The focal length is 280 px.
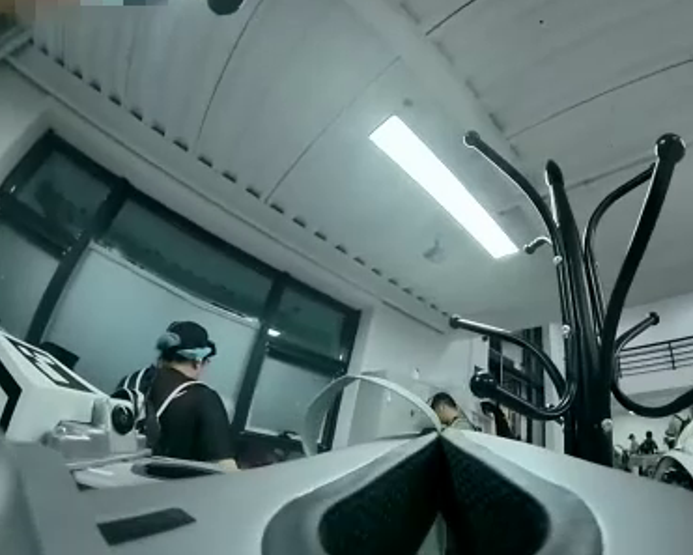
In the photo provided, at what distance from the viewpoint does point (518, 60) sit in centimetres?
99.3

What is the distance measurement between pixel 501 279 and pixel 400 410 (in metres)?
1.602

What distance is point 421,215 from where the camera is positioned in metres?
2.116

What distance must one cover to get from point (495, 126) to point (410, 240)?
4.084ft

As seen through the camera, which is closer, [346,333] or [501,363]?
[346,333]

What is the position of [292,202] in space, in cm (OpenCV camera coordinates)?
(-47.2, -62.8, 245.7)

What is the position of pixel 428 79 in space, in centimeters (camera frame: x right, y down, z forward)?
(31.5, -91.0, 110.8)

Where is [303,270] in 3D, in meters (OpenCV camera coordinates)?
(-0.423, -0.073, 2.870)

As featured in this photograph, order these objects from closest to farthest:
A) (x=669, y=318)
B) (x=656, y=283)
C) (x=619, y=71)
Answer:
(x=619, y=71)
(x=656, y=283)
(x=669, y=318)

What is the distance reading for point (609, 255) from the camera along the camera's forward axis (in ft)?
5.578

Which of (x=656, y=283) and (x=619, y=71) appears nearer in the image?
(x=619, y=71)

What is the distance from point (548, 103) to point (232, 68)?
5.919 ft

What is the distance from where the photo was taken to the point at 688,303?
2.787 metres

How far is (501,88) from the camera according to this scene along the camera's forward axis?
114.2 cm

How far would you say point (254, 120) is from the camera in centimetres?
183.1

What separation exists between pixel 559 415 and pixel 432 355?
3374 mm

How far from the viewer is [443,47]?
3.601 feet

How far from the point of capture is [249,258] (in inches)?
114.84

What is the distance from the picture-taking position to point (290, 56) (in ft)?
4.551

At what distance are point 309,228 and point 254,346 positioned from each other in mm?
1198

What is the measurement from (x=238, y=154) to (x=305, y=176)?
0.557m

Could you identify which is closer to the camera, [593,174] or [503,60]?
[503,60]

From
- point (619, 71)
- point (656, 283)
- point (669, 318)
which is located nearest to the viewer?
point (619, 71)
